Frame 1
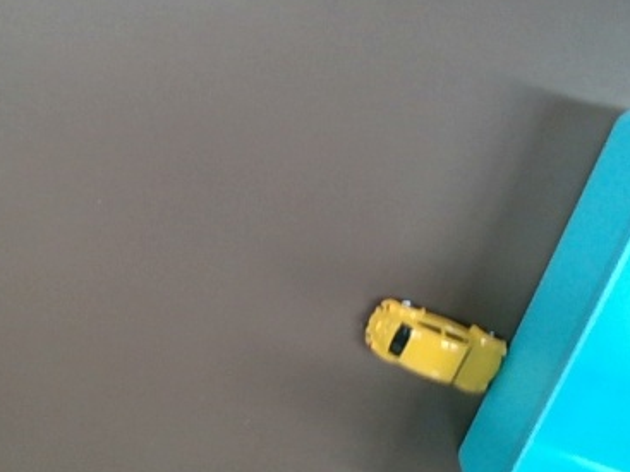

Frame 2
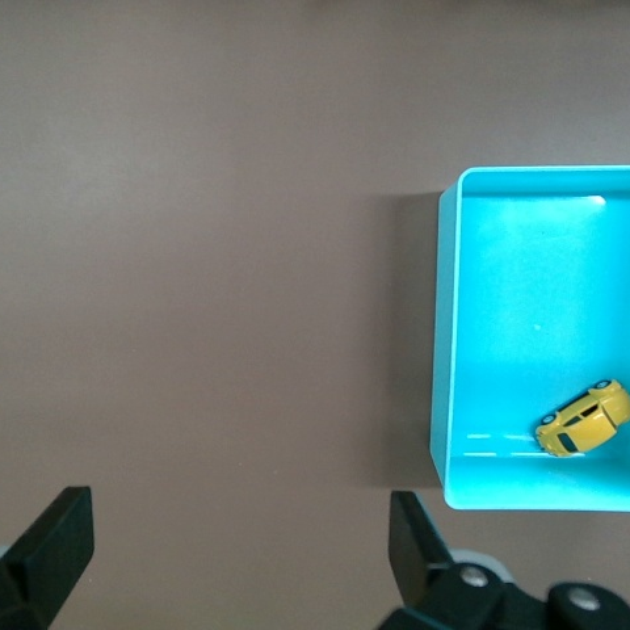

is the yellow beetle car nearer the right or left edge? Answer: right
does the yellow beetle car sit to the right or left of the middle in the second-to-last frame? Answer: right
